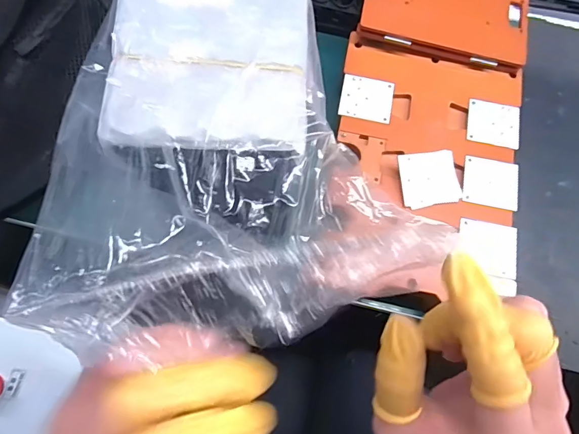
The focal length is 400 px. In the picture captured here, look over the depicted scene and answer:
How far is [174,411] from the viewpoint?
145mm

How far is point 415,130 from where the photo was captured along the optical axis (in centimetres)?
36.6

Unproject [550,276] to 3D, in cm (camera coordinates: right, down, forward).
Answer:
(23.6, 5.4, 36.3)

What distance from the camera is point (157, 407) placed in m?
0.142

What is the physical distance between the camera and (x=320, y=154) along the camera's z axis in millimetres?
200

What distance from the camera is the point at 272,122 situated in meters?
0.203

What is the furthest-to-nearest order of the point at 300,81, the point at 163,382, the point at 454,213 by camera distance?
the point at 454,213 → the point at 300,81 → the point at 163,382

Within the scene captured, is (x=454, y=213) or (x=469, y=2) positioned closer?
(x=454, y=213)

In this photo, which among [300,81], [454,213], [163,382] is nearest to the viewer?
[163,382]

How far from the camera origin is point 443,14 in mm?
383

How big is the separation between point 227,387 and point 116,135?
13.0 centimetres

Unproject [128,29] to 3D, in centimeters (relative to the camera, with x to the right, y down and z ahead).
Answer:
(-8.5, -10.0, 21.3)

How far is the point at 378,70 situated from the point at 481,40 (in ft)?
0.327

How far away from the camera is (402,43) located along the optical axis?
0.377 metres

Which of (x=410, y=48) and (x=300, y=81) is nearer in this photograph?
(x=300, y=81)

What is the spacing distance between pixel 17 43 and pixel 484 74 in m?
0.434

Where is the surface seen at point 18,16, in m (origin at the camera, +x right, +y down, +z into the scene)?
(-0.253, -0.187, 0.375)

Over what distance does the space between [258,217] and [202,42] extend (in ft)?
0.340

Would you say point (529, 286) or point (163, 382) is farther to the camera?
point (529, 286)

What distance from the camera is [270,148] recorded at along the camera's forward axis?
0.196 metres

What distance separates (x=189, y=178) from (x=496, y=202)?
0.904 feet

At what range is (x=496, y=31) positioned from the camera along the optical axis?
1.254ft

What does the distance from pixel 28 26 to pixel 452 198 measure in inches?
16.28
